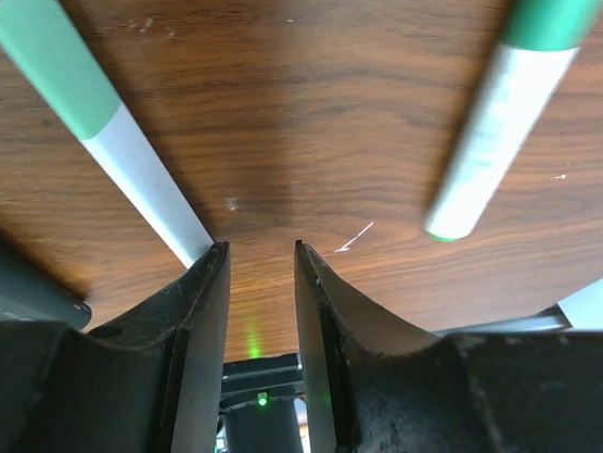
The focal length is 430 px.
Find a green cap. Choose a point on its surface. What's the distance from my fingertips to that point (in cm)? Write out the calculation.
Where the fingertips would meet: at (260, 250), depth ≈ 14.9 cm
Green cap: at (13, 1), depth ≈ 6.7 cm
Ahead = object depth - fingertip depth = 6.7 - 14.9 = -8.2 cm
Right of the fingertips ≈ -3.8 cm
Down from the fingertips ≈ -4.9 cm
Distance = sqrt(ahead^2 + right^2 + down^2) = sqrt((-8.2)^2 + (-3.8)^2 + (-4.9)^2) = 10.3 cm
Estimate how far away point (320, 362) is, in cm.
8.0
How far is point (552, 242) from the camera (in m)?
0.225
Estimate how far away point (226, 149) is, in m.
0.117
